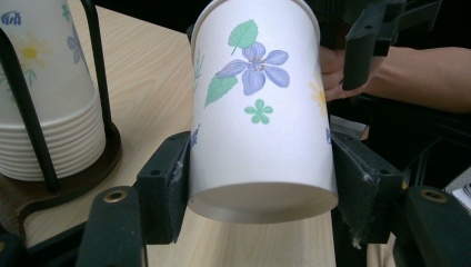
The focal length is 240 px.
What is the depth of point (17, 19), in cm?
11.3
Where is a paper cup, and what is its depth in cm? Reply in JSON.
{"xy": [262, 175], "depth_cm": 6.7}
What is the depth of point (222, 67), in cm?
8.3
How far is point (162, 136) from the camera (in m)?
0.250
